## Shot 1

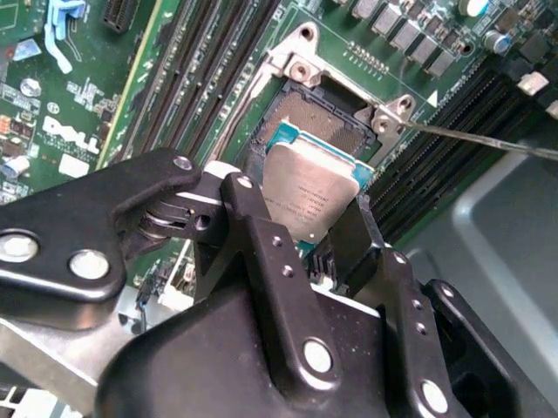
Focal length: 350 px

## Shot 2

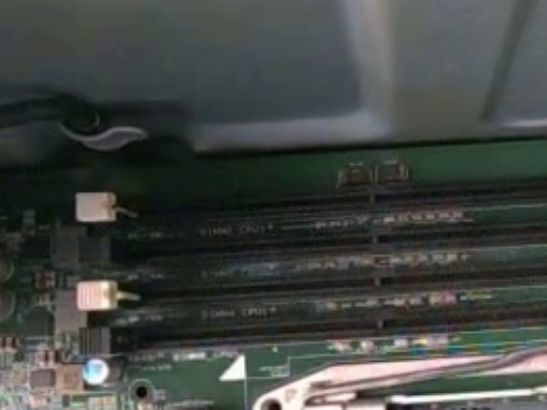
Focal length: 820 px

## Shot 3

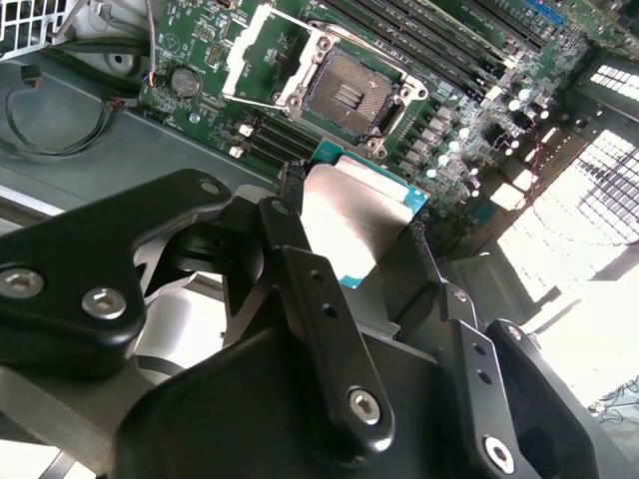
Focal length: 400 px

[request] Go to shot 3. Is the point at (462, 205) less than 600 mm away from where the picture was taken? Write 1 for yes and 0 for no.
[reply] 1
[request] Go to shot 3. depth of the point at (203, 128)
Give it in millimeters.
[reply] 319
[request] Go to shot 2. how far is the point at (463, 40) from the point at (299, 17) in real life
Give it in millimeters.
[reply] 28
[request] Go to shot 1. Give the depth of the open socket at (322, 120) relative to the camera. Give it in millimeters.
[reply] 162
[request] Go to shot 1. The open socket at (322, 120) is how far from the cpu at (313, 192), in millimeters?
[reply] 38
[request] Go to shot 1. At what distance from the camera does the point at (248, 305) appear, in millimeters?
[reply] 71
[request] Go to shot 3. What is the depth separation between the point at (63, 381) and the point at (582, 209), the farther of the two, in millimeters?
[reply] 206
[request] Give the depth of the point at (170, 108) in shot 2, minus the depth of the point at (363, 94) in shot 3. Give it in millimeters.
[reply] -107
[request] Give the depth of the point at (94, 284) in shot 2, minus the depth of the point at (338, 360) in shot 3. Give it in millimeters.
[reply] 125
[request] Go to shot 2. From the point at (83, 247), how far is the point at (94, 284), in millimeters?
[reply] 9
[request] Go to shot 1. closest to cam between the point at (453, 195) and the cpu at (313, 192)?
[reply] cpu at (313, 192)
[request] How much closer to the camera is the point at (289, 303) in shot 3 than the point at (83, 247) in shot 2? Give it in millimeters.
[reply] 115
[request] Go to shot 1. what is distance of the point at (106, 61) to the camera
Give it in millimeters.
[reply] 147
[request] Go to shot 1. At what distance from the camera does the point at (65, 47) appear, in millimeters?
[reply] 143
